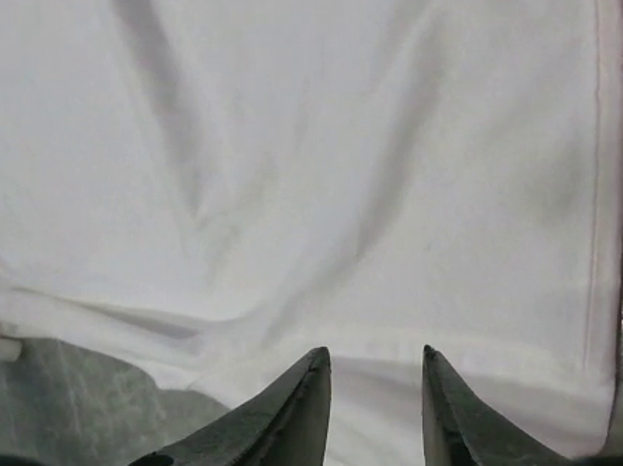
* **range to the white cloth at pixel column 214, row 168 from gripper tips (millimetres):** 185
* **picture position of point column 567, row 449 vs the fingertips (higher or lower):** lower
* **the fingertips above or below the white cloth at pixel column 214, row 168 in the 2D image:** below
